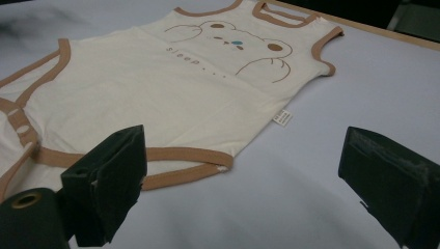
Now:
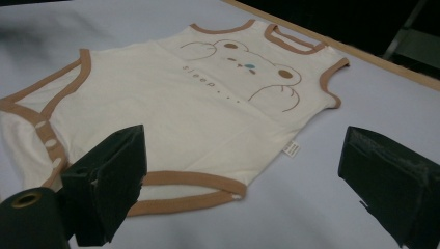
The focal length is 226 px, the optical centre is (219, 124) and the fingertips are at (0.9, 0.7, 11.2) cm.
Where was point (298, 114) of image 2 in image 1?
[288, 84]
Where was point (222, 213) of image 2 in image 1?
[207, 186]
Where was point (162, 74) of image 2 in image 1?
[144, 56]
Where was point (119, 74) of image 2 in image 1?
[100, 59]
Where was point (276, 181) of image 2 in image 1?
[266, 150]
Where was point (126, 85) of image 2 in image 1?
[106, 69]
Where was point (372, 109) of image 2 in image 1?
[368, 74]
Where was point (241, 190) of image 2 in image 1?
[227, 161]
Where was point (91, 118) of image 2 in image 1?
[68, 103]
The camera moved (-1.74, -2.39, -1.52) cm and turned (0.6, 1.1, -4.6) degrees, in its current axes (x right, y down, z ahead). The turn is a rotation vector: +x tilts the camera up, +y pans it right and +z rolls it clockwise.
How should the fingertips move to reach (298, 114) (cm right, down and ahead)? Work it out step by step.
Same point in image 1: (288, 84)
Lens distortion: small
Without the rotation = (288, 84) rotated by (-0.6, -1.1, 4.6) degrees = (286, 92)
Parallax in y = 92 - 114 = -22 px
Pixels from centre = 92 - 124 = -32 px
Depth = (focal length * move down - pixels from centre * move ahead) / parallax = (226 * (-2.39) - (-32) * (-1.52)) / (-22) = (-540.14 - 48.64) / (-22) = -588.78 / (-22) = 26.8 cm
Right of the camera = (x - centre x) * depth / focal length = (298 - 219) * 26.8 / 226 = 9.4 cm
Down from the camera = (y - centre y) * depth / focal length = (114 - 124) * 26.8 / 226 = -1.2 cm
Offset = (right, down, depth) - fingertips = (9.4, -1.2, 26.8) - (0.9, 0.7, 11.2) = (8.5, -1.9, 15.6) cm
Between the fingers? no
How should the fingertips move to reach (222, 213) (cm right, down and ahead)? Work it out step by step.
Same point in image 1: (207, 186)
Lens distortion: small
Without the rotation = (207, 186) rotated by (-0.6, -1.1, 4.6) degrees = (198, 187)
Parallax in y = 187 - 213 = -26 px
Pixels from centre = 187 - 124 = 63 px
Depth = (focal length * move down - pixels from centre * move ahead) / parallax = (226 * (-2.39) - 63 * (-1.52)) / (-26) = (-540.14 - (-95.76)) / (-26) = -444.38 / (-26) = 17.1 cm
Right of the camera = (x - centre x) * depth / focal length = (222 - 219) * 17.1 / 226 = 0.2 cm
Down from the camera = (y - centre y) * depth / focal length = (213 - 124) * 17.1 / 226 = 6.7 cm
Offset = (right, down, depth) - fingertips = (0.2, 6.7, 17.1) - (0.9, 0.7, 11.2) = (-0.7, 6.0, 5.9) cm
Between the fingers? no
